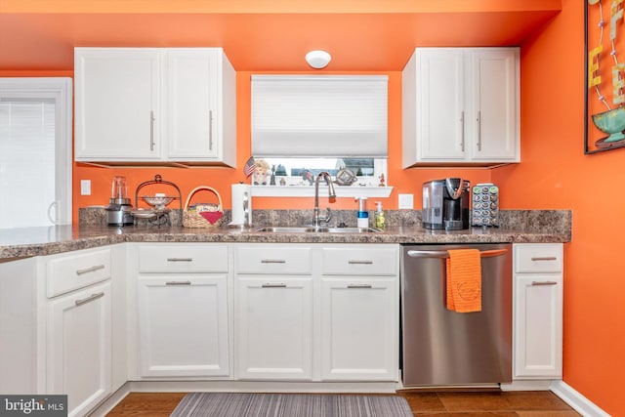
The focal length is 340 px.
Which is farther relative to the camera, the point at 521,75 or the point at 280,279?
the point at 521,75

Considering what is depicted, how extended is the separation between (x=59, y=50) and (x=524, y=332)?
135 inches

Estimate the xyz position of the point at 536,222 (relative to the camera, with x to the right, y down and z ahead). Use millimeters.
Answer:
(1384, 84, 2088)

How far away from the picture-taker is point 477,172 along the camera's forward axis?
8.66ft

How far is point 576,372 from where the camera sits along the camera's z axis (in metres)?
1.81

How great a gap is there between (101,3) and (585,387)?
10.9 feet

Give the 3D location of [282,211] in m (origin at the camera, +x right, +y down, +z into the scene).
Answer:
(-0.23, 0.02, 2.62)

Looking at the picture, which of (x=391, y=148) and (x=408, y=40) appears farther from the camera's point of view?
(x=391, y=148)

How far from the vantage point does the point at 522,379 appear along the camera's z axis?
1.90 meters

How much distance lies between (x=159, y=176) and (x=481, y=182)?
2.50 m

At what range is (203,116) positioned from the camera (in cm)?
227

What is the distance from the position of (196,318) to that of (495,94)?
2348 mm

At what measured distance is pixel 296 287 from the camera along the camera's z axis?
188 centimetres

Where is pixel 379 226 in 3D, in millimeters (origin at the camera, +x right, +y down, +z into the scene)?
(479, 126, 2422)

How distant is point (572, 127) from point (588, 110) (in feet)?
0.48

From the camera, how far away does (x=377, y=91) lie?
2.62m

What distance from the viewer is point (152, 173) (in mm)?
2666

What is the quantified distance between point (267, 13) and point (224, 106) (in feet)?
2.24

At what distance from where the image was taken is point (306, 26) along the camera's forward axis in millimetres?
2004

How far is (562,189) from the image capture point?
6.29ft

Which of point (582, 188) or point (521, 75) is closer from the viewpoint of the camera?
point (582, 188)
